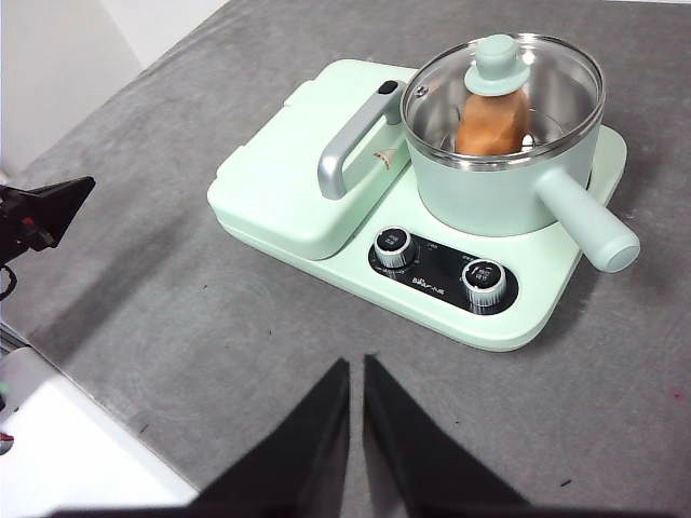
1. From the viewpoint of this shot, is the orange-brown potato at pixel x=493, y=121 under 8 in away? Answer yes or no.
no
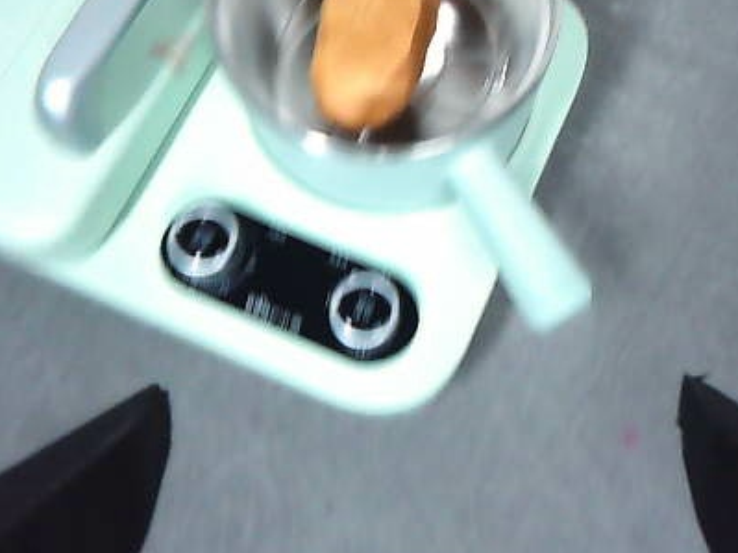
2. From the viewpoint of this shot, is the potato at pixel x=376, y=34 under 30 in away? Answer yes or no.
yes
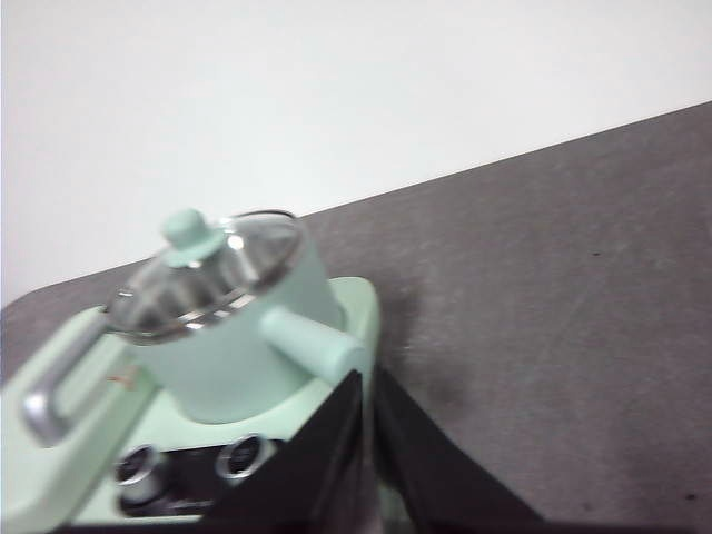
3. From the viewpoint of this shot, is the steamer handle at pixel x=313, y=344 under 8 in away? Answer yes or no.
no
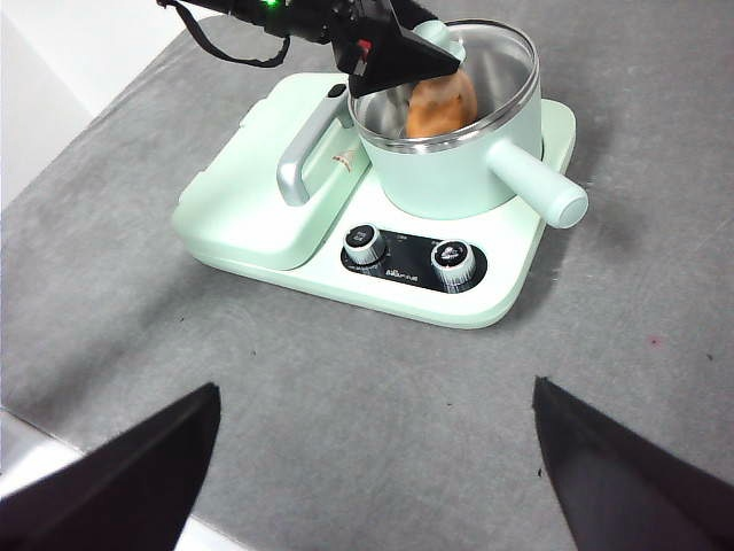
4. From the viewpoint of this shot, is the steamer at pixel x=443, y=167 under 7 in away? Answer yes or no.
no
